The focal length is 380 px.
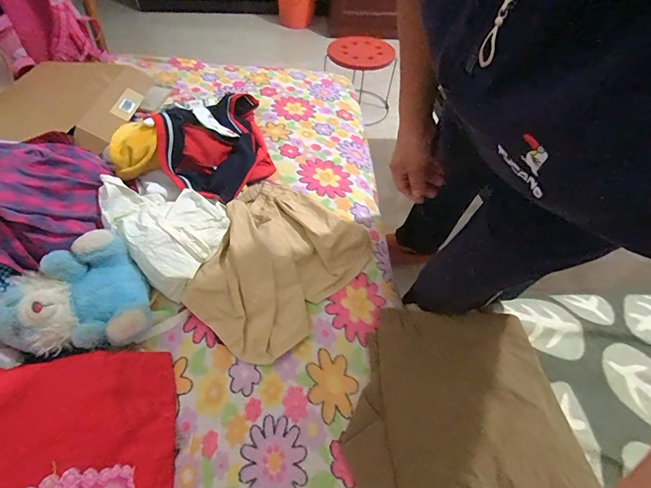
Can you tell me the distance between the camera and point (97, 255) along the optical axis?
0.609 meters

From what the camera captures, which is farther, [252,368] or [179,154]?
[179,154]

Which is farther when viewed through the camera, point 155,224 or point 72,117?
point 72,117

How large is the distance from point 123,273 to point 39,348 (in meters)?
0.166

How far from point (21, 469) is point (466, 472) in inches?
23.22

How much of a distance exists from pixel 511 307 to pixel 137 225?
72.4 centimetres

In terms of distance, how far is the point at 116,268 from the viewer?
624 millimetres

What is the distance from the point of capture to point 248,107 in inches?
43.61

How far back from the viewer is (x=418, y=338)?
686 mm

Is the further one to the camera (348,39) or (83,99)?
(348,39)

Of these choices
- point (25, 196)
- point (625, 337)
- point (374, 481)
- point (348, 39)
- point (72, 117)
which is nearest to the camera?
point (374, 481)

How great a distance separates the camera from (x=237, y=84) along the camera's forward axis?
1240 mm

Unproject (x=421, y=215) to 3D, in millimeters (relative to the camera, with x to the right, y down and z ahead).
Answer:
(271, -83, 1138)

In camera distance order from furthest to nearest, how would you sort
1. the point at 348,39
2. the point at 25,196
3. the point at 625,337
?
the point at 348,39 > the point at 625,337 > the point at 25,196

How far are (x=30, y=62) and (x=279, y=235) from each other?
0.928m

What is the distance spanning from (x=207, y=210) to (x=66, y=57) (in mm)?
810

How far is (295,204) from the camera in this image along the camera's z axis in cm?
87.7

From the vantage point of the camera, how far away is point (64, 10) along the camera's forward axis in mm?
1027

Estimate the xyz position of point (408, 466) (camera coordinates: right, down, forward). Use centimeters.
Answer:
(11.0, 30.5, 53.7)

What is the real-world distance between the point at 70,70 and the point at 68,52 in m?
0.058

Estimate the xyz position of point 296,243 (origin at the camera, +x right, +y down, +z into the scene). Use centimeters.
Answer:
(-6.3, -0.1, 79.2)

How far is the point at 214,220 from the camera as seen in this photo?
712 mm

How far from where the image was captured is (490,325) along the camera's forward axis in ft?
2.363
